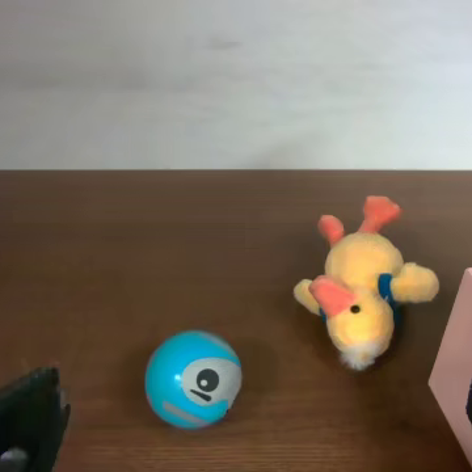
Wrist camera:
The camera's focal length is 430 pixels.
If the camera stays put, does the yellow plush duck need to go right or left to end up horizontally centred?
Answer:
left
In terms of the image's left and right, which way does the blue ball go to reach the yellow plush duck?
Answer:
right
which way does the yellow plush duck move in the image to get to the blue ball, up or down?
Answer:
down
